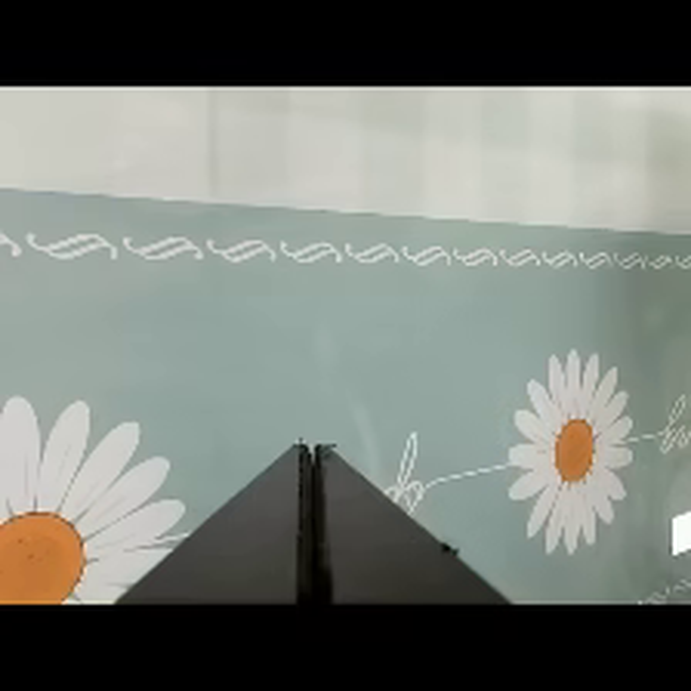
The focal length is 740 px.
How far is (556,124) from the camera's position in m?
0.416

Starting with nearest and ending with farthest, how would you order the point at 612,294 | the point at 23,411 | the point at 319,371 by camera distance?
the point at 23,411 → the point at 319,371 → the point at 612,294

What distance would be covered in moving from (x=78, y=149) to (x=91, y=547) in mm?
144

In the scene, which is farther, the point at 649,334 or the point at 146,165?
the point at 649,334

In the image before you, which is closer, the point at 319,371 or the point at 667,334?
the point at 319,371

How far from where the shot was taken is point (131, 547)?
0.281m

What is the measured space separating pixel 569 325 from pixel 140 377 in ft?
0.860

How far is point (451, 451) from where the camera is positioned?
37.9 cm

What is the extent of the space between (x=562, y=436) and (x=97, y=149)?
30.2 cm

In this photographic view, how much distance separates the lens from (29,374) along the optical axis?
258 millimetres

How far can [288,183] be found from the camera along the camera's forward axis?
1.036 ft

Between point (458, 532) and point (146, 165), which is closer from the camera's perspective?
point (146, 165)

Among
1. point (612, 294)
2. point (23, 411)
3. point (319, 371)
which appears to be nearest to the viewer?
point (23, 411)

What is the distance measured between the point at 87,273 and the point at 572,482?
1.010 feet

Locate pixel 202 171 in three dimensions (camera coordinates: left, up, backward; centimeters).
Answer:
(4.7, 7.4, -29.2)

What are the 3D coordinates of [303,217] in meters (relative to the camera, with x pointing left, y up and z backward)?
(0.008, 0.061, -0.322)

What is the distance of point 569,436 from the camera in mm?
436

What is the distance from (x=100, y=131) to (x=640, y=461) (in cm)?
38.8

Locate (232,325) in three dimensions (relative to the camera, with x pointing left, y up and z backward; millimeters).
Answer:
(36, 13, -304)

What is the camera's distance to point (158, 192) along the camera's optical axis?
0.927 feet

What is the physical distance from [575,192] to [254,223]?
21.6 centimetres

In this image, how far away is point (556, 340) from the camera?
425mm

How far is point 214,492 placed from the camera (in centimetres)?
30.1
